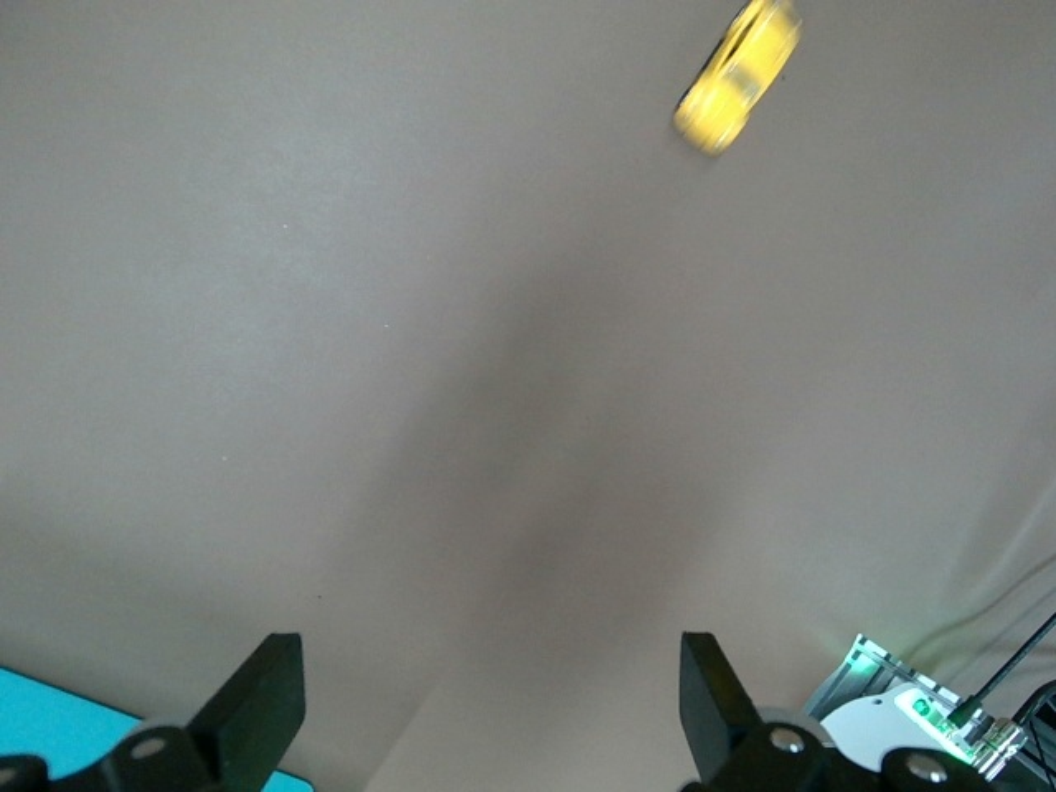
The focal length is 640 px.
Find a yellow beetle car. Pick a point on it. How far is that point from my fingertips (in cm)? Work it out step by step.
Where the fingertips would meet: at (492, 644), depth: about 16.4 cm
Yellow beetle car: at (761, 40), depth: about 45.7 cm
Forward = object depth - fingertip depth = 45.7 - 16.4 = 29.3 cm
Right of the fingertips: about 17.5 cm
Down from the fingertips: about -32.4 cm
Straight-line distance = sqrt(forward^2 + right^2 + down^2) = sqrt(29.3^2 + 17.5^2 + (-32.4)^2) = 47.1 cm
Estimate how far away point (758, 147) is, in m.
0.489
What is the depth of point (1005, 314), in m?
0.574
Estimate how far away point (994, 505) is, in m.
0.616
